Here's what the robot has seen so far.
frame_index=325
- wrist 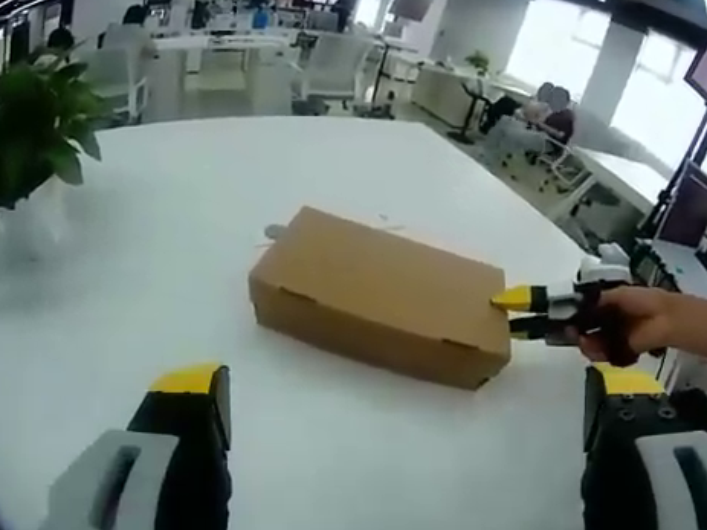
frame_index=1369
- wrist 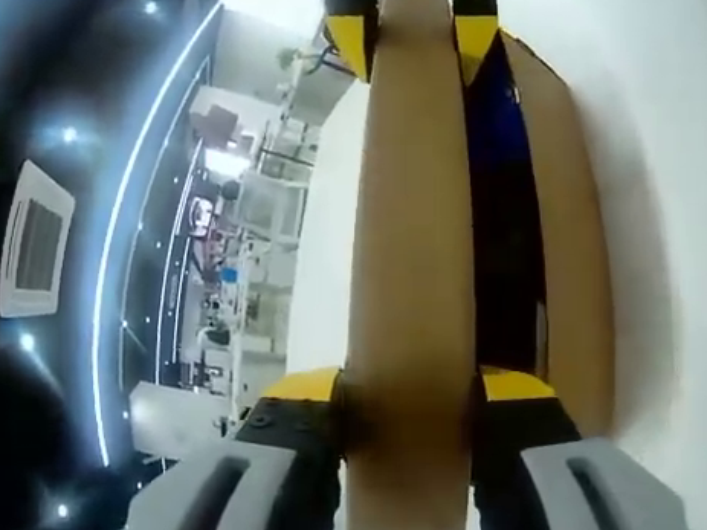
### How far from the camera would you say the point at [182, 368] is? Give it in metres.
5.29 m

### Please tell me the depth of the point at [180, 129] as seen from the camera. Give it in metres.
5.09 m

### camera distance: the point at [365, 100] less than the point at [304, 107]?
Yes

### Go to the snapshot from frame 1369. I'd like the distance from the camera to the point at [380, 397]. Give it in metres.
0.10 m

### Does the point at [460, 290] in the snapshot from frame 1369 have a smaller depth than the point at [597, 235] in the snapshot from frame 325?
Yes

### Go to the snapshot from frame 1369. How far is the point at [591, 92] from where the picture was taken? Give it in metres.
0.17 m

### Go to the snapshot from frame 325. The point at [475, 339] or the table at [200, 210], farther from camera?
The table at [200, 210]

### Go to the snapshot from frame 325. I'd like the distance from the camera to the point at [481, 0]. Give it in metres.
4.39 m

